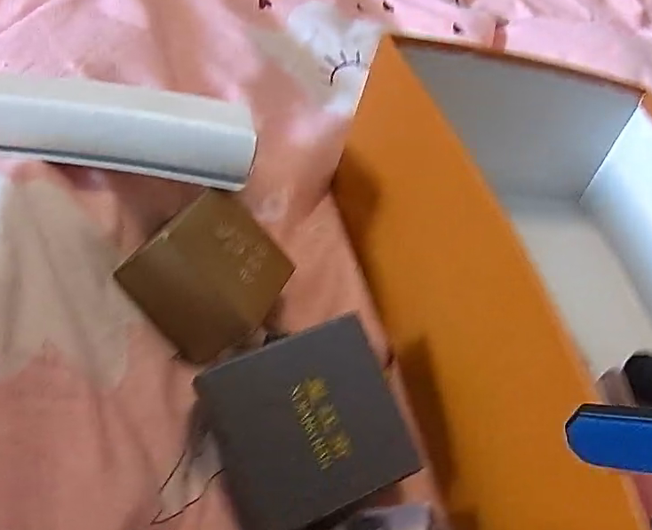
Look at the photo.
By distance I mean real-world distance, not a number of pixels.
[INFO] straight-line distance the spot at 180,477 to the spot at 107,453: 4.4cm
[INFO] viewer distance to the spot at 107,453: 22.8cm
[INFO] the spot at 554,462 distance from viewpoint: 22.5cm
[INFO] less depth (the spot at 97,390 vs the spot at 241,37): The spot at 97,390
